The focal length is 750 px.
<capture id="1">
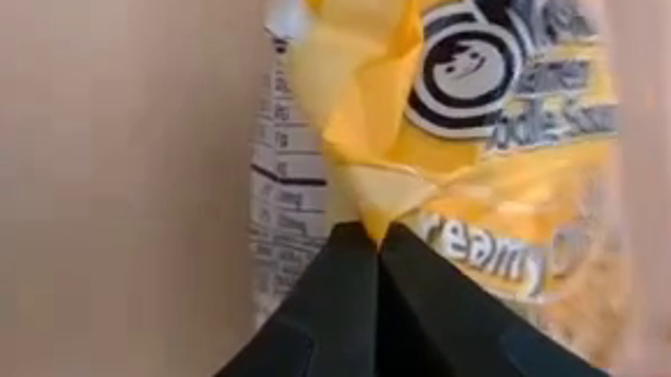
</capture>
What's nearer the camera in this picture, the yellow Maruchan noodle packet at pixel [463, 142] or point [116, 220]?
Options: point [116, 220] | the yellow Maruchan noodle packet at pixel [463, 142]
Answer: the yellow Maruchan noodle packet at pixel [463, 142]
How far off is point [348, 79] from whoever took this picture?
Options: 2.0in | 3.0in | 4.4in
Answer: 4.4in
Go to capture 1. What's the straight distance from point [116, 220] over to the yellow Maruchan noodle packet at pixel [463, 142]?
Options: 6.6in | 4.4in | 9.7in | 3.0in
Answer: 3.0in
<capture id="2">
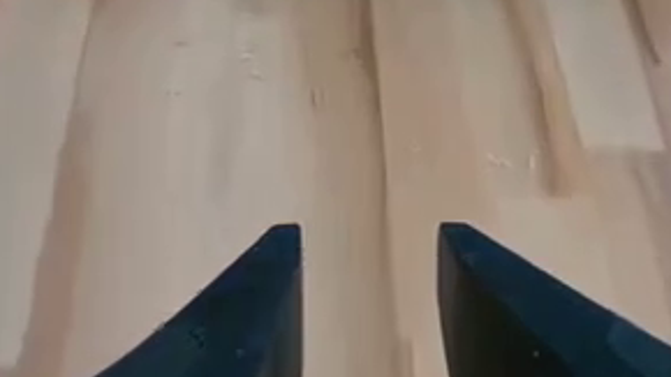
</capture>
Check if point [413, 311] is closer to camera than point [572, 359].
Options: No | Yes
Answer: No
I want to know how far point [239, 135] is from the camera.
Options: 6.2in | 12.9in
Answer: 12.9in
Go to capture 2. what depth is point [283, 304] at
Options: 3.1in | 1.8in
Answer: 3.1in
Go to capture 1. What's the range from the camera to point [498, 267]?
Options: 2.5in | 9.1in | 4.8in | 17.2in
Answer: 4.8in
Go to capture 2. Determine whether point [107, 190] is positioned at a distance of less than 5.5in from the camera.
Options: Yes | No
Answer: No
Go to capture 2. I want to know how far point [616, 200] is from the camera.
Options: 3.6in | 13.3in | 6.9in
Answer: 13.3in
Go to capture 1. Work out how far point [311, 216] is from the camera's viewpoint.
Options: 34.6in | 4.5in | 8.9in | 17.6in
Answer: 4.5in
